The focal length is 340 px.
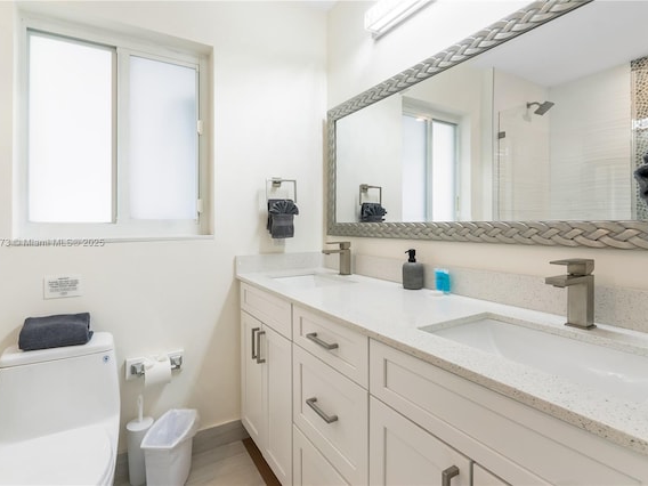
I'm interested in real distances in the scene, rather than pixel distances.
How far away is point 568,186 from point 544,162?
4.2 inches

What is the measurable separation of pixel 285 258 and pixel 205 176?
650mm

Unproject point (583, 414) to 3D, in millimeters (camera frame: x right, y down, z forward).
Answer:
(382, 253, 509)

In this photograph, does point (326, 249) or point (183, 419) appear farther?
point (326, 249)

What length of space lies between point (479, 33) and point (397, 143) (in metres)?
0.55

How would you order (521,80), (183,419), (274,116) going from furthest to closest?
(274,116) → (183,419) → (521,80)

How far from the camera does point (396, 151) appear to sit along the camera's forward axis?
1.70 metres

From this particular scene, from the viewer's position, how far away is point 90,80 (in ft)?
5.59

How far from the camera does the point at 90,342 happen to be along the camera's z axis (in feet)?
4.72

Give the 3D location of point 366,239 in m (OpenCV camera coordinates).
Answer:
(0.23, -0.02, 1.90)

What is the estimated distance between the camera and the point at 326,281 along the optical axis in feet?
6.22

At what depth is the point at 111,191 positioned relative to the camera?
68.8 inches

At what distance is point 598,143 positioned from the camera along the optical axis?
96 cm

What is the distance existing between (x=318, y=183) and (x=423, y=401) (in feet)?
5.25

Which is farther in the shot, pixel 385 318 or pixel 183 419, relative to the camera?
pixel 183 419

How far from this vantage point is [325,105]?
86.3 inches

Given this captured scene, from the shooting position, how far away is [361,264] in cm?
191

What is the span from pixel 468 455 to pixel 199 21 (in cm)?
217

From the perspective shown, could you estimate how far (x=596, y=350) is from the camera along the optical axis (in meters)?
0.85

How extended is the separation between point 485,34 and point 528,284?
35.0 inches

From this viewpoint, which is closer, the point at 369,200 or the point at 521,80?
the point at 521,80

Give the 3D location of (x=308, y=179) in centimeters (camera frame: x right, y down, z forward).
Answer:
(-10, -39, 214)

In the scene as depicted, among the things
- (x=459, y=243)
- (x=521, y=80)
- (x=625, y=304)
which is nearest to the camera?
(x=625, y=304)
